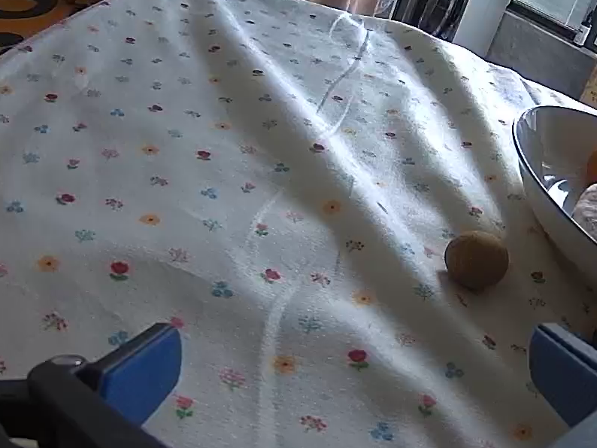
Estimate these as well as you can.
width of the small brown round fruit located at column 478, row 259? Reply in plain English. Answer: I'd say 0.028 meters.
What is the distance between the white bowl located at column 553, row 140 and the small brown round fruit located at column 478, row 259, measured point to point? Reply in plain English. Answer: Just about 0.147 meters.
